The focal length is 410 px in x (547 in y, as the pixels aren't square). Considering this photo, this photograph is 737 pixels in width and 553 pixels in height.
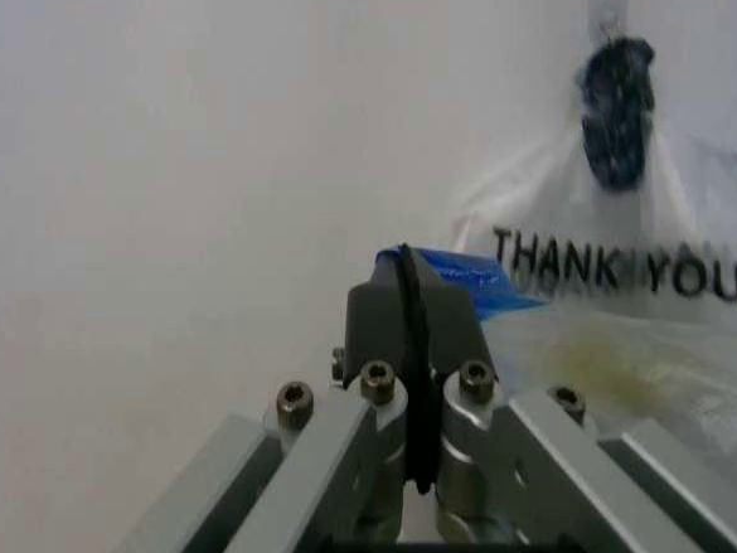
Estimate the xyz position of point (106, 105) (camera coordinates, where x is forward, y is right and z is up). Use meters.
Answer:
(0.422, -0.272, 0.133)

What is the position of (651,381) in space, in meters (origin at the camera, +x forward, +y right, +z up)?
(0.408, 0.282, -0.078)

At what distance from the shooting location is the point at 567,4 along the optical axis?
430mm

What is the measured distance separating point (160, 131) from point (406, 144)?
25.8 centimetres

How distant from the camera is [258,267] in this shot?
17.30 inches

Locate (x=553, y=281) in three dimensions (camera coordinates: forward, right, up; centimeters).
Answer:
(41.6, 18.8, -0.4)

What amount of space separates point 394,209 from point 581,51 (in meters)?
0.234

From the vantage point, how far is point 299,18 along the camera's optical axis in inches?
16.63

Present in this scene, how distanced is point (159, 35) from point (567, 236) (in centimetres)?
44.5

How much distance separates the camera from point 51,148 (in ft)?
1.389

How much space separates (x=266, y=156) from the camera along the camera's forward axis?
16.98 inches

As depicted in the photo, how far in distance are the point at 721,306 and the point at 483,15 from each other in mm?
312

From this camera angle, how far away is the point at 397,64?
1.407 ft

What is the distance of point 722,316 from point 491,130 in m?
0.253

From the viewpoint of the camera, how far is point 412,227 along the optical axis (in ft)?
1.444

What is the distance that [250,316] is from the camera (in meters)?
0.443

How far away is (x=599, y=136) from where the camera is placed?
1.355 ft

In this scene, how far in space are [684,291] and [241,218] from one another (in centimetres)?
44.7
